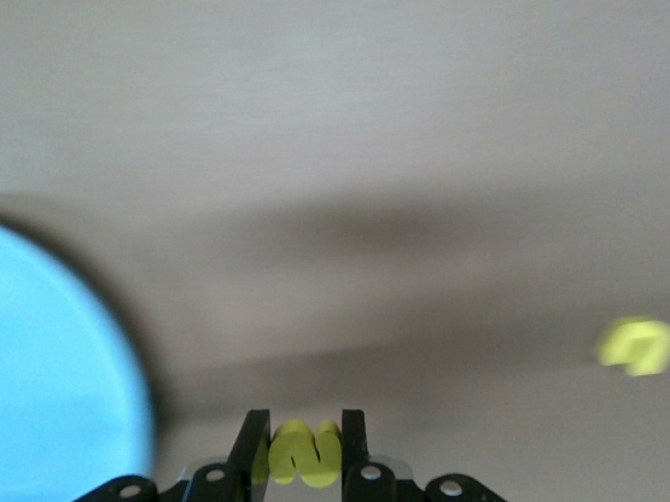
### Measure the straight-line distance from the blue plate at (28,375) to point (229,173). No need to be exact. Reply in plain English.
14 cm

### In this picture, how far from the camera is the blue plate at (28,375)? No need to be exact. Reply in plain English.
The blue plate at (28,375) sits about 23 cm away.

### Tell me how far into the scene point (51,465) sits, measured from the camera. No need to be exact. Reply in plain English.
That's 23 cm.

